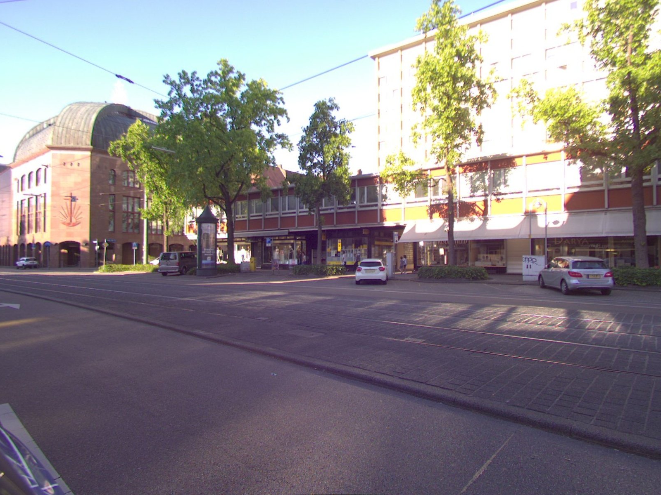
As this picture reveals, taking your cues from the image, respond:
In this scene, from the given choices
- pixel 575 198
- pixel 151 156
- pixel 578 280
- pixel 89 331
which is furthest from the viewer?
pixel 151 156

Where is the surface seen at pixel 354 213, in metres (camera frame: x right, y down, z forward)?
(2.09, -2.78, 34.80)

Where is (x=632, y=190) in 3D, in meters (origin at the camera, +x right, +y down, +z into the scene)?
(14.41, -2.64, 19.19)

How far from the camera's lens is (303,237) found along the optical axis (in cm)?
4294

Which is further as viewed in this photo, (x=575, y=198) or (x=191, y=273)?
(x=191, y=273)

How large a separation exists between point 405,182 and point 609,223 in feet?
39.2

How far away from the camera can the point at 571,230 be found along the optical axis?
23.8 metres

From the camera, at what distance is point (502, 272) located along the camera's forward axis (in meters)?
29.0

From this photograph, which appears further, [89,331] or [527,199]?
[527,199]

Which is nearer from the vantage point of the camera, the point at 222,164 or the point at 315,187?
the point at 315,187

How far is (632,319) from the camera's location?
335 inches

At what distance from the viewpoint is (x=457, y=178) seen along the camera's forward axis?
29221 millimetres

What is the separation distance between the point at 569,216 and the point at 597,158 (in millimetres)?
3994

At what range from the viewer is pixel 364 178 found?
34.1 metres

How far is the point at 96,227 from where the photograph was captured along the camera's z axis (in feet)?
193

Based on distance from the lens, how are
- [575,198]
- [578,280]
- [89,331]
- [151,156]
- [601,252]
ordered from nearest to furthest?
1. [89,331]
2. [578,280]
3. [575,198]
4. [601,252]
5. [151,156]

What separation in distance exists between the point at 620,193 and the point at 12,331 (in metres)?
27.4

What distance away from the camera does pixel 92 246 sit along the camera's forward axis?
2296 inches

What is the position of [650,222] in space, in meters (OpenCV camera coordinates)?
(17.28, -1.31, 21.67)

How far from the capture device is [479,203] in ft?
92.5

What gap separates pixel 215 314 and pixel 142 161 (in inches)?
1427

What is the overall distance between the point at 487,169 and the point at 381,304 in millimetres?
19903

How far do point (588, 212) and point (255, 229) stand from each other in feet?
96.2
